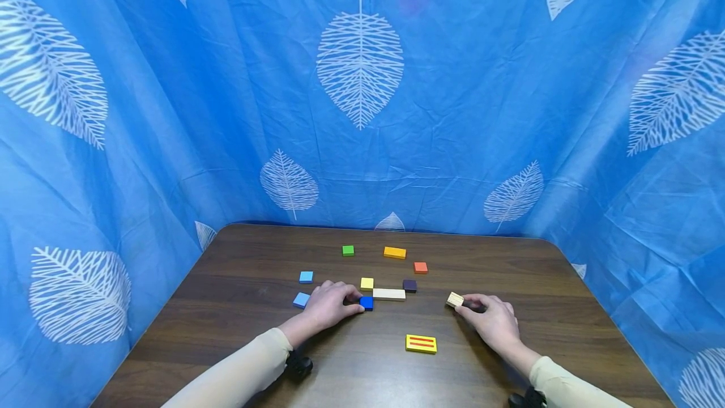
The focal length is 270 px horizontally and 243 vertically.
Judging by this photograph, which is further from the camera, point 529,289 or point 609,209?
point 529,289

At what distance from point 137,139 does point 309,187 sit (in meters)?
0.373

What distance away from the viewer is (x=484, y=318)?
505mm

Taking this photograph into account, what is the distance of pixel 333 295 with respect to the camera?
0.538 metres

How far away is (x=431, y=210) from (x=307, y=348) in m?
0.505

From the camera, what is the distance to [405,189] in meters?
0.732

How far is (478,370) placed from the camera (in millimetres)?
501

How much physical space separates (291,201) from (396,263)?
13.89 inches

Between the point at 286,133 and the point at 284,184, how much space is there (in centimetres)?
17.0

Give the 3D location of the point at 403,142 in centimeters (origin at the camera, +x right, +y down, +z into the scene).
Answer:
(10.2, -16.2, 62.5)

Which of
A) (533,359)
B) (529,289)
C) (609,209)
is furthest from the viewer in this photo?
(529,289)

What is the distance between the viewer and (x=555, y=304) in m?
0.608

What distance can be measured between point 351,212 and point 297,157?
0.234 m

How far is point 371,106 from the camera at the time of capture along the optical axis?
0.558 m

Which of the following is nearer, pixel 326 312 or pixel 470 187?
pixel 326 312

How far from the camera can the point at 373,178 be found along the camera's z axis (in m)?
0.694

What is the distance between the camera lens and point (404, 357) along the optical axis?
0.518 meters

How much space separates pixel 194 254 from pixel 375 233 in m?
0.490

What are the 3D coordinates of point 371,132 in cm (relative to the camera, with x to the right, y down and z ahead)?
(2.6, -18.1, 60.3)

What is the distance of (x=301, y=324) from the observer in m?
0.466

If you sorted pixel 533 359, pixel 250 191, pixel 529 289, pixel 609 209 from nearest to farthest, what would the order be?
pixel 533 359, pixel 609 209, pixel 529 289, pixel 250 191

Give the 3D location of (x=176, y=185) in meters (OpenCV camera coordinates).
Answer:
(-0.448, -0.050, 0.647)
